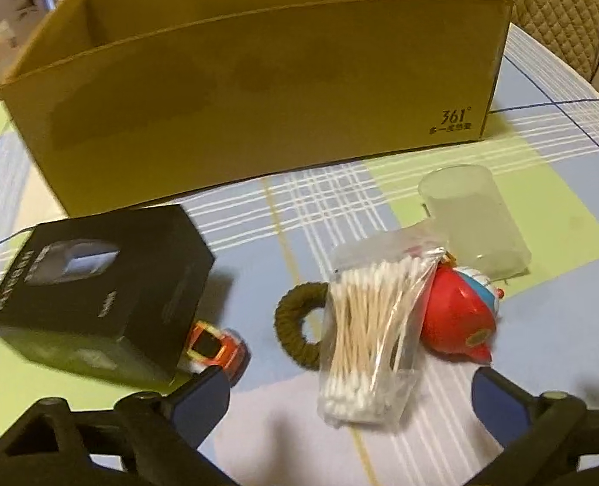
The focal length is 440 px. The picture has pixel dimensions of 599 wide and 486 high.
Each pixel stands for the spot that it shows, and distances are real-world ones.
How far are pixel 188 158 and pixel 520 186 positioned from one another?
0.776 feet

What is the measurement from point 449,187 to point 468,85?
79mm

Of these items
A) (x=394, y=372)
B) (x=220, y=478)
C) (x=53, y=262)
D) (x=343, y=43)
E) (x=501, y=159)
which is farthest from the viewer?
(x=501, y=159)

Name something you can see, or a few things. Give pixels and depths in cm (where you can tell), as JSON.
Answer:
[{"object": "small toy car", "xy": [216, 349], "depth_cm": 21.1}, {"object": "dark braided ring", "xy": [298, 329]}, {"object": "table", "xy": [567, 224], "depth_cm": 26.6}, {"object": "red toy", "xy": [457, 316], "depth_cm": 18.8}, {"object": "open cardboard box", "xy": [258, 90], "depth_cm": 25.4}, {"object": "clear plastic cup", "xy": [475, 224]}]

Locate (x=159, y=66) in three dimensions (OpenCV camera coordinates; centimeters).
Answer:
(-8.1, -9.9, 22.5)

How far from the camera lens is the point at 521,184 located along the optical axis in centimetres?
29.2

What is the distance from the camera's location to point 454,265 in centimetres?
22.1

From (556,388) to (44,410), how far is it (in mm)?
230

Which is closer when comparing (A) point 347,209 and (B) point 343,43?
(B) point 343,43

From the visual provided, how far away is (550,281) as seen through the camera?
0.24m

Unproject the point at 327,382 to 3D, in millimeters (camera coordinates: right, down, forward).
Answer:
(12, 64, 192)

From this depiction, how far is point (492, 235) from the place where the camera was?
0.25 meters

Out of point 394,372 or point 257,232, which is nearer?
point 394,372

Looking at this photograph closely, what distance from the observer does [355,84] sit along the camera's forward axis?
264mm

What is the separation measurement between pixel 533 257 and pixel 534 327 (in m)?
0.05

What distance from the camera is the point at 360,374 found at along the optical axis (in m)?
0.18

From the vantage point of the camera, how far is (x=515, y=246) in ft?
0.80

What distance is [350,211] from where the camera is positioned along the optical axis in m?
0.29
